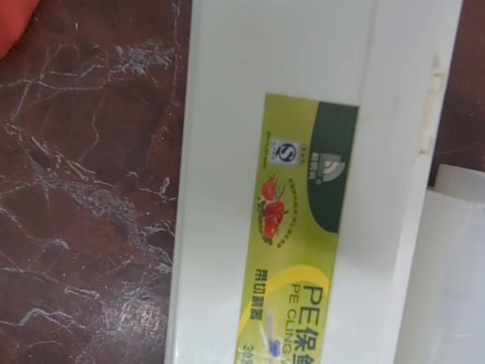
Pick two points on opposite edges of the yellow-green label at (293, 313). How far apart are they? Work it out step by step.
True size ≈ 3.0 cm
Edge pixels: (241, 306), (326, 318)
Size in the image = sqrt((326 - 241)^2 + (318 - 306)^2) = 86 px
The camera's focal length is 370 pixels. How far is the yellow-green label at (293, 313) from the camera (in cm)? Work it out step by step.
Depth = focal length * true size / size in the image = 370 * 3.0 / 86 = 12.9 cm
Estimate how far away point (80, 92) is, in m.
0.19
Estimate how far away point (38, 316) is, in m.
0.21
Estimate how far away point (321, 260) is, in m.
0.12
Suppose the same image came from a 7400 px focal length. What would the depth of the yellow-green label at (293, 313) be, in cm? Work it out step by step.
Depth = focal length * true size / size in the image = 7400 * 3.0 / 86 = 258.1 cm
